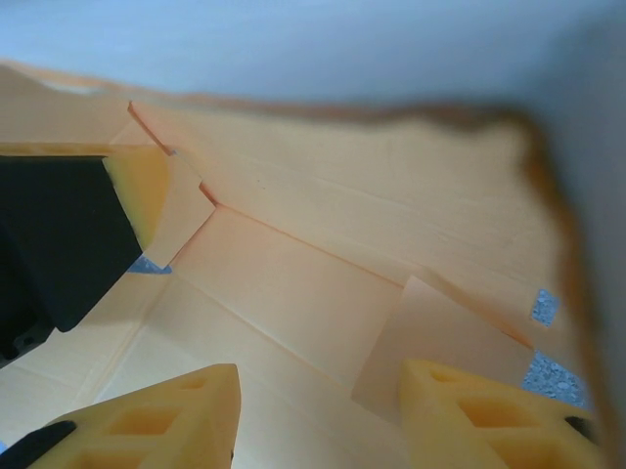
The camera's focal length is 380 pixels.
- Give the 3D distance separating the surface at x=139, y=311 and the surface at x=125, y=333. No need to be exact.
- about 11 millimeters
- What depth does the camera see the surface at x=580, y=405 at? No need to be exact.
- about 135 millimeters
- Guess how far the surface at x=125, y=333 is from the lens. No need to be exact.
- about 165 millimeters
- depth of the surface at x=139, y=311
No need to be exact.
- about 167 millimeters
